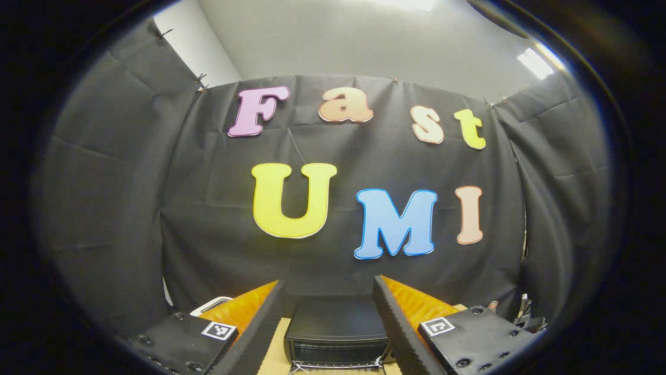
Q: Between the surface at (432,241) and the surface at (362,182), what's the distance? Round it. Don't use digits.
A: seventeen inches
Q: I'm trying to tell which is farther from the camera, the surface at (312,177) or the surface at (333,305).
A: the surface at (312,177)
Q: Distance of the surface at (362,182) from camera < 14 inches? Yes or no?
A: no
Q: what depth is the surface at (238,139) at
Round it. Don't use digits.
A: thirty-three inches
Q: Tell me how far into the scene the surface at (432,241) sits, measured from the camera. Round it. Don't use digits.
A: twenty-nine inches
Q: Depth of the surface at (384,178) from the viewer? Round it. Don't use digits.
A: thirty-two inches
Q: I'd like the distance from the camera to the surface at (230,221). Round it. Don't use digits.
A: twenty-eight inches
